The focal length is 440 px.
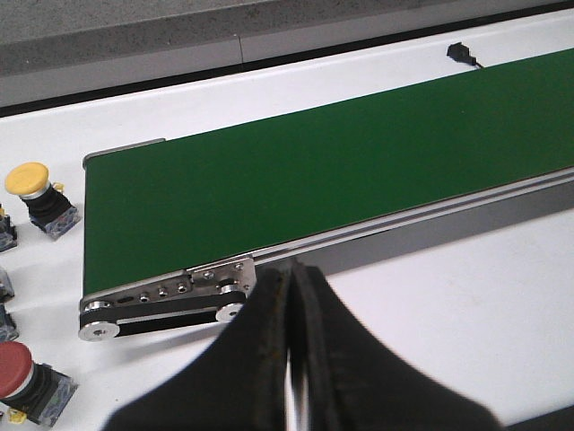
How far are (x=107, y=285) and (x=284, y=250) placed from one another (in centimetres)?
13.6

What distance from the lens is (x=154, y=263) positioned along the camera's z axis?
342 mm

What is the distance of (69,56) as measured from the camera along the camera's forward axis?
0.537 metres

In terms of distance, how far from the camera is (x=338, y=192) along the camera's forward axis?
14.87 inches

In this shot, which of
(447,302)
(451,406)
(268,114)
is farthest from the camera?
(268,114)

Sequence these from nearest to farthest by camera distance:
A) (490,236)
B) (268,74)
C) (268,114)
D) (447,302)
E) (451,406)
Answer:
(451,406), (447,302), (490,236), (268,114), (268,74)

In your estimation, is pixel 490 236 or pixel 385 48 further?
pixel 385 48

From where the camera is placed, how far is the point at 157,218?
1.214ft

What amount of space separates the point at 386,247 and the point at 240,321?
322 millimetres

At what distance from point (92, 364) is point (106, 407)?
1.52 inches

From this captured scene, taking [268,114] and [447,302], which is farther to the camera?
[268,114]

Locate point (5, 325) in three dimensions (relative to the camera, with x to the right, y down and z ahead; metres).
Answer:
(-0.233, 0.107, 0.367)

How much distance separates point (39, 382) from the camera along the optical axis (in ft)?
1.019

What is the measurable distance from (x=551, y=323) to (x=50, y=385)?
15.52 inches

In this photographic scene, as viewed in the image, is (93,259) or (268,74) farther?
(268,74)

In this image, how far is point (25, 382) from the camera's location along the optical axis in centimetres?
28.9

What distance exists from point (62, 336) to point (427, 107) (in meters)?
0.398

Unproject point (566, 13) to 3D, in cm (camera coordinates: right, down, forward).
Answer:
(42.3, -27.7, 67.0)

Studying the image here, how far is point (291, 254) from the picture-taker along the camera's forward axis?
360 millimetres

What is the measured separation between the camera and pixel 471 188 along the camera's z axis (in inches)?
14.70

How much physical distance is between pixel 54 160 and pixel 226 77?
9.48 inches

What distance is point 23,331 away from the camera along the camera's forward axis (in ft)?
1.264

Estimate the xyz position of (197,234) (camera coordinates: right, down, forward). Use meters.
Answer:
(-0.073, 0.032, 0.357)
